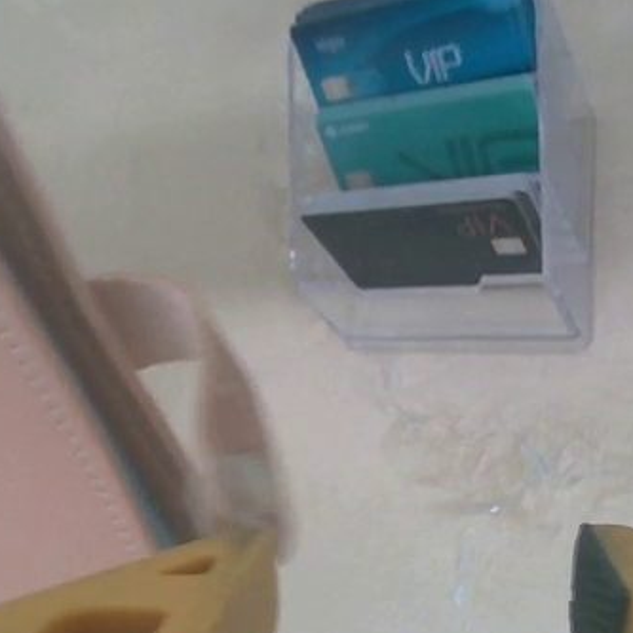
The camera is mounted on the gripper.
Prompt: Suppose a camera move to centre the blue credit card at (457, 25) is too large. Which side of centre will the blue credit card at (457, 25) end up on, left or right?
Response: left

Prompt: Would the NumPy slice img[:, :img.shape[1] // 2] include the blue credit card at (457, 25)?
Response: no

